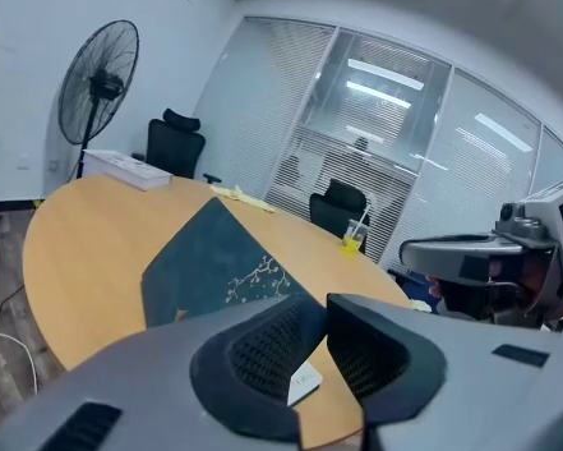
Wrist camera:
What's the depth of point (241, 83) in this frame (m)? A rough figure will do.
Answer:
1.5
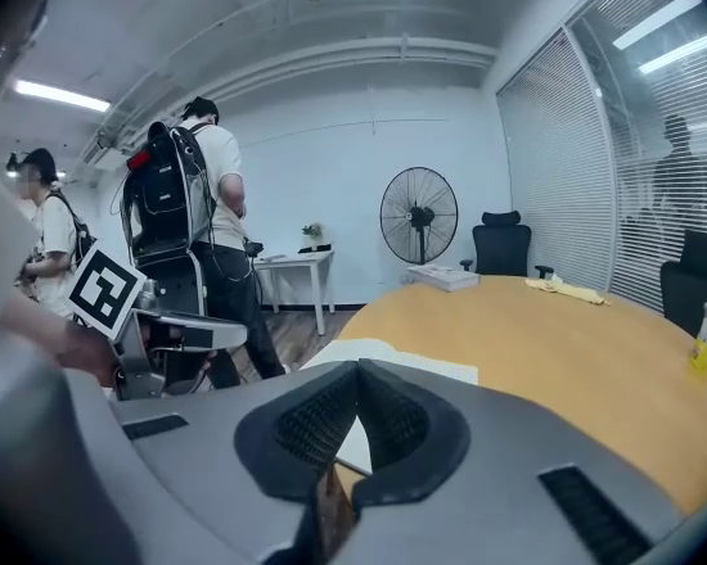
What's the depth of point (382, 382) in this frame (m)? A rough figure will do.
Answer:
0.1
